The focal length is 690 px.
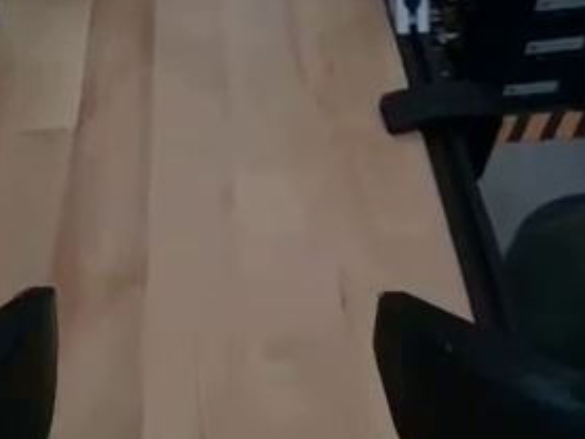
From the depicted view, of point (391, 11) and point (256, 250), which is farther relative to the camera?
point (391, 11)

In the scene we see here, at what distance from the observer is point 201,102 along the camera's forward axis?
1.357 ft

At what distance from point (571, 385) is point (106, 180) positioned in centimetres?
32.8

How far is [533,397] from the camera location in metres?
0.076

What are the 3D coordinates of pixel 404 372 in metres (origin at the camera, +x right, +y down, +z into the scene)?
(0.015, 0.022, 0.102)

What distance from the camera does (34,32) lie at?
453mm

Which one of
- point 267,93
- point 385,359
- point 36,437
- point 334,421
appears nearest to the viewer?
point 36,437

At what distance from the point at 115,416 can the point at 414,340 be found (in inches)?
9.18

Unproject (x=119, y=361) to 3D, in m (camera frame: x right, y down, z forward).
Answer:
(-0.081, 0.067, 0.313)

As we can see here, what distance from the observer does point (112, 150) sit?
0.390m

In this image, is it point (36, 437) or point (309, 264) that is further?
point (309, 264)

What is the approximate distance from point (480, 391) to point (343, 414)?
0.231 meters

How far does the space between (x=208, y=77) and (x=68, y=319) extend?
182mm

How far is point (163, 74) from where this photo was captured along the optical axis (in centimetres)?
42.7

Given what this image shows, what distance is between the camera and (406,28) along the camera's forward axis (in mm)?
451

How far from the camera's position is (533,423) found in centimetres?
7.4

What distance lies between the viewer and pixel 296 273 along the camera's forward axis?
13.60 inches

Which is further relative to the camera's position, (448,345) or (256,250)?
(256,250)

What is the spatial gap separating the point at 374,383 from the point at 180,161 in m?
0.162

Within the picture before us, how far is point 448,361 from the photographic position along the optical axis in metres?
0.089

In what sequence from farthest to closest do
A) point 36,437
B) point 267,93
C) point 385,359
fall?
point 267,93 → point 385,359 → point 36,437

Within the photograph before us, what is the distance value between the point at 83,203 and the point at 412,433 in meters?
0.301

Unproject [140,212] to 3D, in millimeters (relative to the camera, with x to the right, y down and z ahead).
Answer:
(-83, -4, 365)
